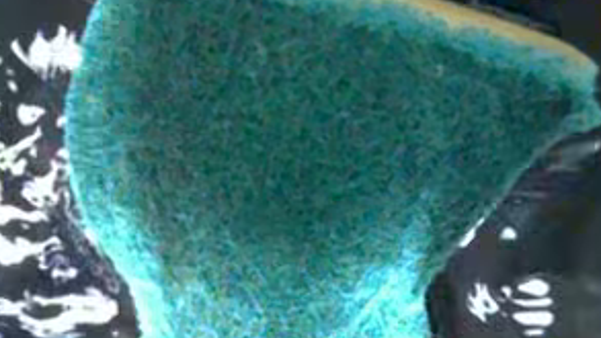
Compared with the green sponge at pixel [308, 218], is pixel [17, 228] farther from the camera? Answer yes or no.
Yes

